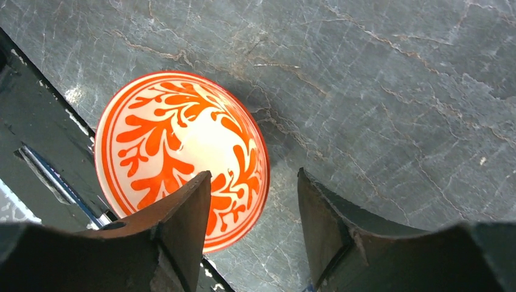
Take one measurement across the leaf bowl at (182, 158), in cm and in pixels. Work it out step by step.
Real span ≈ 11.2 cm
Edge pixels: (99, 121), (268, 192)
Apparent span = √((268 − 99)² + (192 − 121)²) = 183 px
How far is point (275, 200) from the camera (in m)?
0.214
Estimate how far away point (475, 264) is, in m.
0.034
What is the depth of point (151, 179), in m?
0.197
